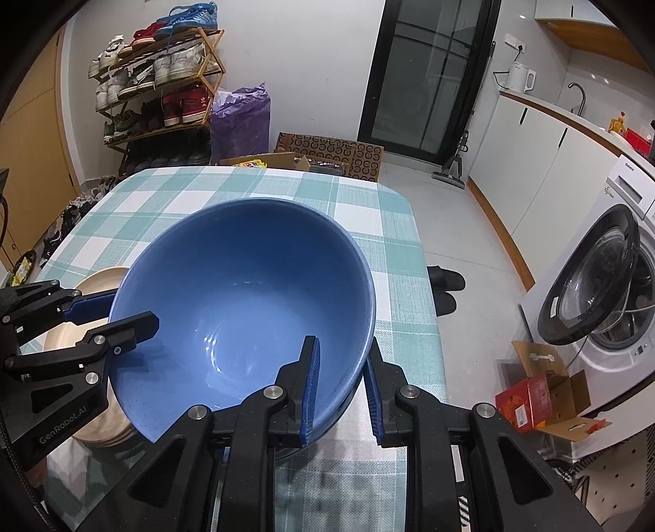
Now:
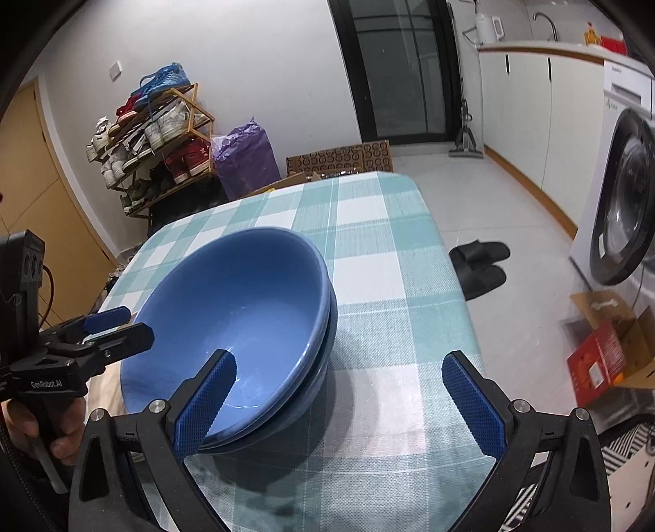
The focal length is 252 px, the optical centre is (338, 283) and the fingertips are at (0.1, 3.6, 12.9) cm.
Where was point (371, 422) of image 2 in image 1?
[351, 428]
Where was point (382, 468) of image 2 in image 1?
[360, 471]
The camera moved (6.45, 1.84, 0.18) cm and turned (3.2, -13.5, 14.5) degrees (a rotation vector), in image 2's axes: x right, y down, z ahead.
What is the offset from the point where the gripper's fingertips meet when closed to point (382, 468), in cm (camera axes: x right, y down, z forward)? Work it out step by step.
Same point in image 1: (360, 471)
Lens distortion: too large to triangulate
Estimated depth ≈ 14.7 cm
Right of the camera ≈ 3.2 cm
Down from the camera ≈ 13.6 cm
Offset = (right, down, depth) − fingertips = (3.2, 13.6, 14.7) − (0.1, 3.6, 12.9) = (3.1, 10.0, 1.8) cm
Is that point where the fingertips would close? no
